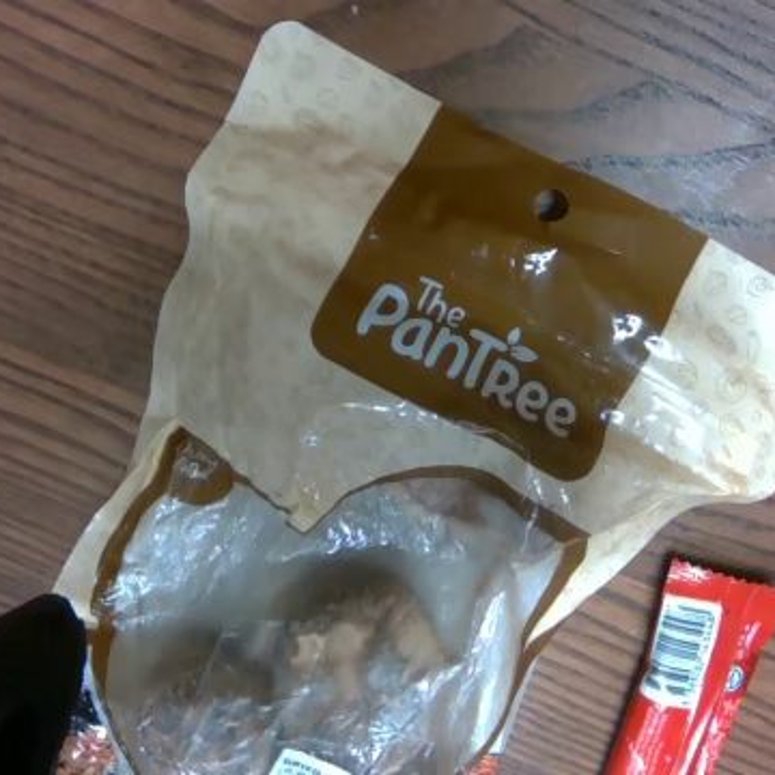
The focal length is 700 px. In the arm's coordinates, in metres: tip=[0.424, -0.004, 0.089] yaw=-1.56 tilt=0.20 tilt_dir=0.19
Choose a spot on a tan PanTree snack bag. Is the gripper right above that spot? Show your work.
Tan PanTree snack bag: at (483, 369)
Going straight down, the gripper lands at: (445, 462)
Error right in the picture ~ 0.008 m
Error up in the picture ~ 0.022 m
Picture right, in the arm's axes = (cos(yaw), sin(yaw)) = (cos(-1.56), sin(-1.56)) = (0.011, -1.000)
Picture up, in the arm's axes = (-sin(yaw), cos(yaw)) = (1.000, 0.011)
Move = error right * picture right + error up * picture up = 0.008 * (0.011, -1.000) + 0.022 * (1.000, 0.011) = (0.022, -0.008) m
Target = tip + move = (0.424, -0.004) + (0.022, -0.008) = (0.446, -0.012) m
Length of the move = sqrt(0.022**2 + (-0.008)**2) = 0.023 m
Lined up (within 0.02 m)? 0.023 >= 0.02, so no
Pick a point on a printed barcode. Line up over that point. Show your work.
Printed barcode: at (687, 623)
Going straight down, the gripper lands at: (445, 462)
Error right in the picture ~ 0.066 m
Error up in the picture ~ -0.052 m
Picture right, in the arm's axes = (cos(yaw), sin(yaw)) = (cos(-1.56), sin(-1.56)) = (0.011, -1.000)
Picture up, in the arm's axes = (-sin(yaw), cos(yaw)) = (1.000, 0.011)
Move = error right * picture right + error up * picture up = 0.066 * (0.011, -1.000) + (-0.052) * (1.000, 0.011) = (-0.051, -0.067) m
Target = tip + move = (0.424, -0.004) + (-0.051, -0.067) = (0.373, -0.071) m
Length of the move = sqrt((-0.051)**2 + (-0.067)**2) = 0.084 m
Lined up to begin with (within 0.02 m)? 0.084 >= 0.02, so no
